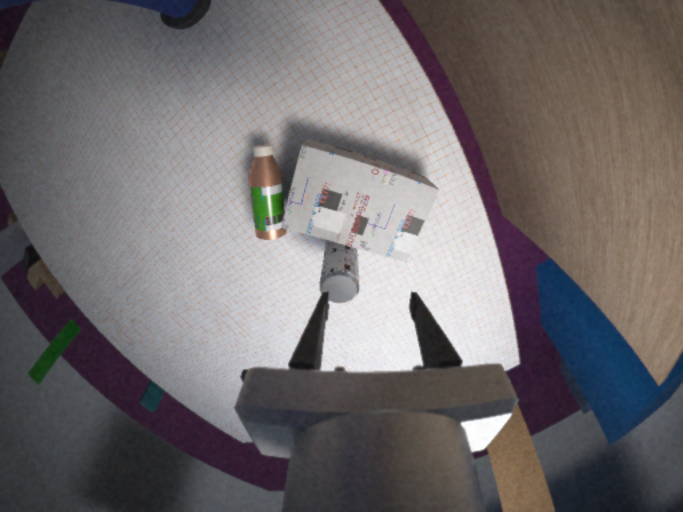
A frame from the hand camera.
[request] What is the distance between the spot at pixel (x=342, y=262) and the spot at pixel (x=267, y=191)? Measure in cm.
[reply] 14.7 cm
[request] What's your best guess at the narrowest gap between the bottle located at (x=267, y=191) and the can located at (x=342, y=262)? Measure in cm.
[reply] 6.6 cm
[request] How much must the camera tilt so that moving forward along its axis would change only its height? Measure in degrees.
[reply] 30°
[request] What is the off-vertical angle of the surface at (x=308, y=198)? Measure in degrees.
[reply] 90°
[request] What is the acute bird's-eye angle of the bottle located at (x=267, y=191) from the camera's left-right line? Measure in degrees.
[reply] 90°
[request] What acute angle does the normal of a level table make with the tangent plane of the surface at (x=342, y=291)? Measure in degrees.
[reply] 90°
